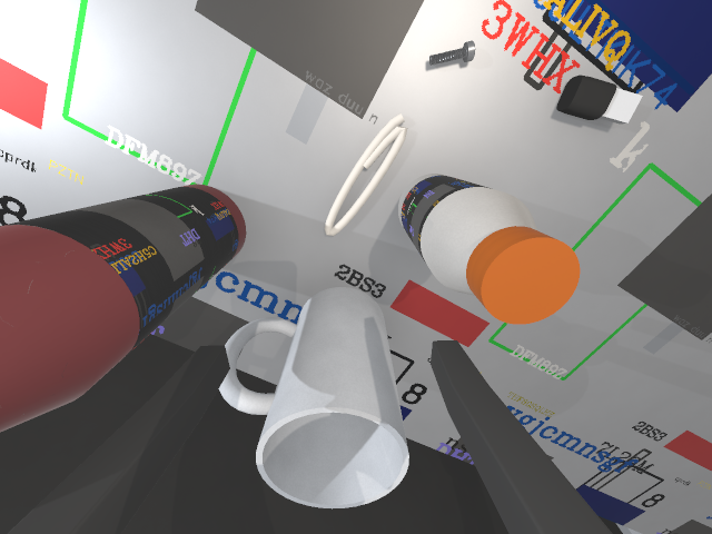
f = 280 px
Measured in 3D, the distance from the bottle seen at (488, 248) to the spot at (131, 32) is 22 cm.
The bolt seen at (454, 55) and the plug seen at (597, 100) sit about 9 cm from each other.
A string stretched from the mug seen at (327, 381) to the spot at (694, 186) would measure 28 cm.
Between the bolt seen at (454, 55) and the mug seen at (327, 381), the one that lies farther from the camera is the bolt.
The plug seen at (597, 100) is more remote from the camera than the bottle seen at (488, 248) by 7 cm.
Of the spot at (343, 20) and the spot at (694, 186), nearest the camera position is the spot at (343, 20).
